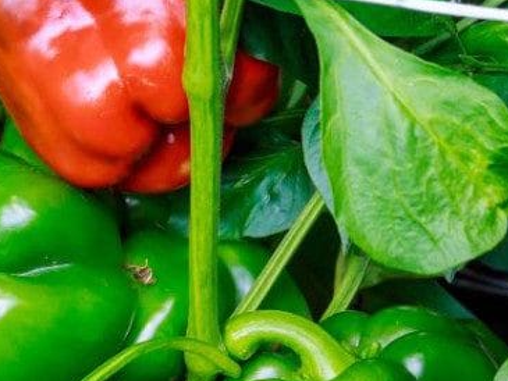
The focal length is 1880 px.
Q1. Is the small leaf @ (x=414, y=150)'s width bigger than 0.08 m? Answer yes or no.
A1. No

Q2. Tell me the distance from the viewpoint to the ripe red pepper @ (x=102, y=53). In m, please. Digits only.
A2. 0.57

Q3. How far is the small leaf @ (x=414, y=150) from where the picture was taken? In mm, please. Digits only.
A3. 501

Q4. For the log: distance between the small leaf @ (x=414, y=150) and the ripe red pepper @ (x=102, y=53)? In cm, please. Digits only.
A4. 11

